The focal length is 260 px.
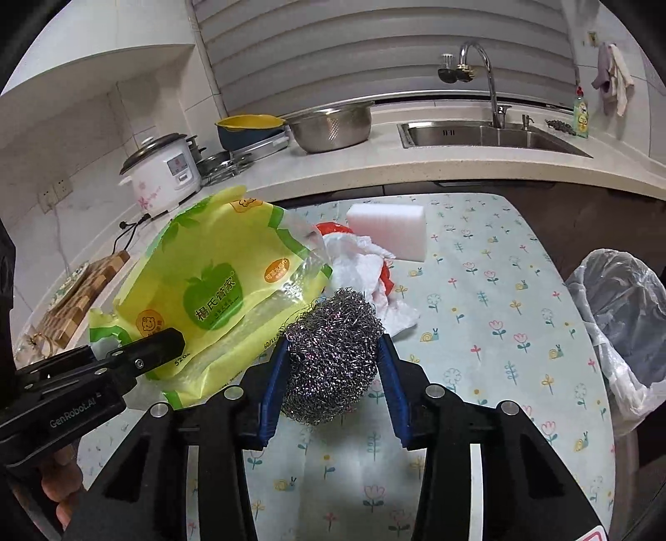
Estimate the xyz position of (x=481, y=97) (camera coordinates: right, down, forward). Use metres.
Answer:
(0.599, -0.746, 0.726)

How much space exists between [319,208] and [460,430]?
1.691 ft

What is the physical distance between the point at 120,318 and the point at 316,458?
178mm

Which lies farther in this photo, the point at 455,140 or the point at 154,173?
the point at 455,140

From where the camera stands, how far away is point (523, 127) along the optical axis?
645 mm

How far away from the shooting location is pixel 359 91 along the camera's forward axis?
82.9 centimetres

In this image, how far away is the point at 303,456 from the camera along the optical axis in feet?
0.59

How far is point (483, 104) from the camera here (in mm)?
718

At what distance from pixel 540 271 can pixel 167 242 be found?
1.246 ft

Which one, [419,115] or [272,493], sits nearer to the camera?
[272,493]

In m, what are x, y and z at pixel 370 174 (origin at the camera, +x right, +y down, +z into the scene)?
(0.070, -0.207, 0.476)

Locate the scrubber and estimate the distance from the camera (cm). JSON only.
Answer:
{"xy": [333, 354], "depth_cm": 11.2}

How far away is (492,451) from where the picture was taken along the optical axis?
0.05 m

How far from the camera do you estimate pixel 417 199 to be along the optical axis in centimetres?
46.1

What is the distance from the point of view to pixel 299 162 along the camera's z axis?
63.5 centimetres

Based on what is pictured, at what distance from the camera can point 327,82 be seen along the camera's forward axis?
32.17 inches

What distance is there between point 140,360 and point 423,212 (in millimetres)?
305

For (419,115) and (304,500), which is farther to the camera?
(419,115)
